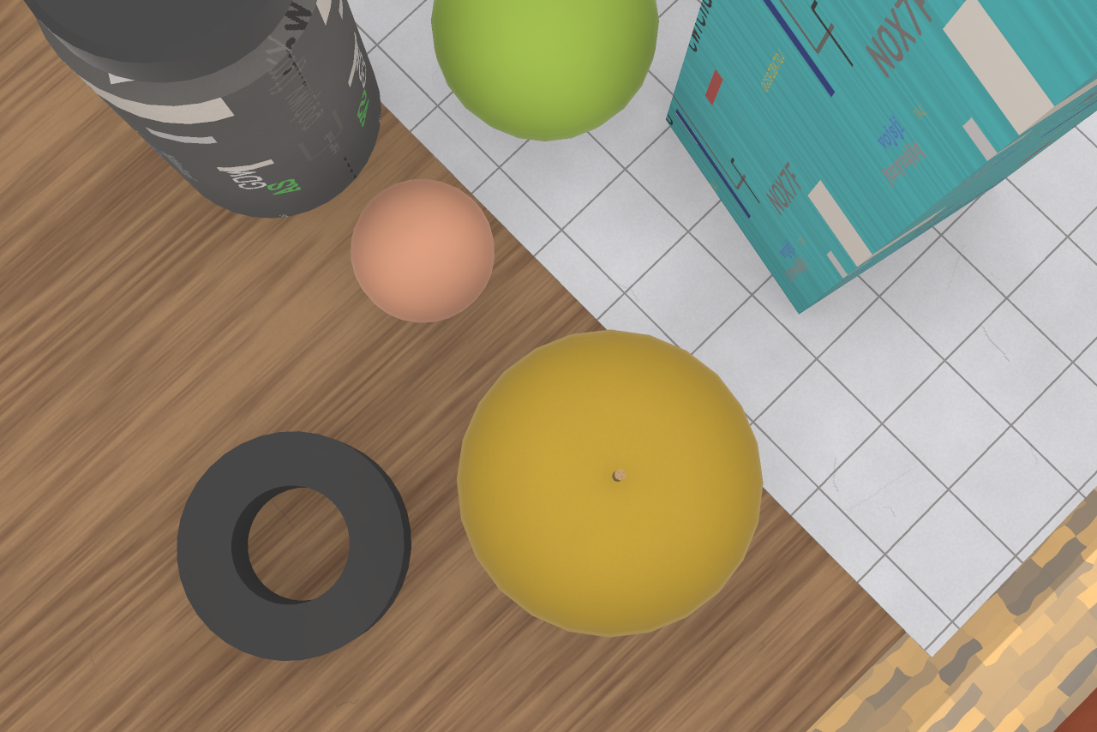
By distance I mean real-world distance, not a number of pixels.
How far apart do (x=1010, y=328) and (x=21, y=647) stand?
0.30m

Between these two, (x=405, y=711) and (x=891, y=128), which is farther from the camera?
(x=405, y=711)

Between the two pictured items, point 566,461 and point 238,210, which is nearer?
point 566,461

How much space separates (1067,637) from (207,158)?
0.93 meters

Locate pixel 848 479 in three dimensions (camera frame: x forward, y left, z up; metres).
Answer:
(0.356, -0.086, -0.033)

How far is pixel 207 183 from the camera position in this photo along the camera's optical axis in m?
0.33

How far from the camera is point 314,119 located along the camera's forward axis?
0.30m

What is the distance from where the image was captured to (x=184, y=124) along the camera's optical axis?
275mm

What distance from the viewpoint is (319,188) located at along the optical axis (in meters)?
0.34

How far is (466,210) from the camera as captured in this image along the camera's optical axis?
333mm

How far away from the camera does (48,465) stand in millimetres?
356

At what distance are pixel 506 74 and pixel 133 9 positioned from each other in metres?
0.10

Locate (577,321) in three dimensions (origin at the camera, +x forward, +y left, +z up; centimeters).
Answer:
(36.2, -0.8, 1.3)

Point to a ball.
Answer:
[422, 250]

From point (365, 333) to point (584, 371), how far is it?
91 millimetres

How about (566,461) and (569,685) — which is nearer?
(566,461)

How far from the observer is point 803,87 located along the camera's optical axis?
26.1cm

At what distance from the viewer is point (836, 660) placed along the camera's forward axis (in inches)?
13.80
